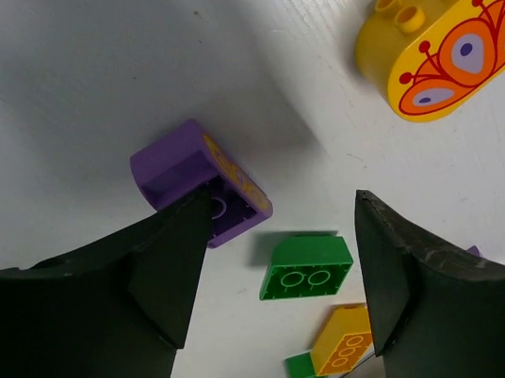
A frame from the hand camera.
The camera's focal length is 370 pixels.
Of the left or right border of the picture, which does the orange-yellow brick @ (344, 340) sit nearer to? right
Someone told to hand over the right one of the green brick @ (311, 265) and the purple brick @ (185, 161), as seen in this photo, gives the green brick @ (311, 265). Was that wrong? no
Explaining to a person looking back at the camera: is the orange-yellow lego @ (467, 13) on their right or left relative to the green brick @ (311, 265)? left
Suppose a laser rangefinder on the camera measures both. Which reflection returns sooner, the purple brick @ (185, 161) or the orange-yellow brick @ (344, 340)? the purple brick
Which would a vertical shutter slit moving right-to-left across the frame expose last, the orange-yellow brick @ (344, 340) or the purple brick @ (185, 161)? the purple brick
If this were one lens of a stereo pair, which would show the smaller disparity between left and right images: the orange-yellow brick @ (344, 340) or the purple brick @ (185, 161)? the orange-yellow brick
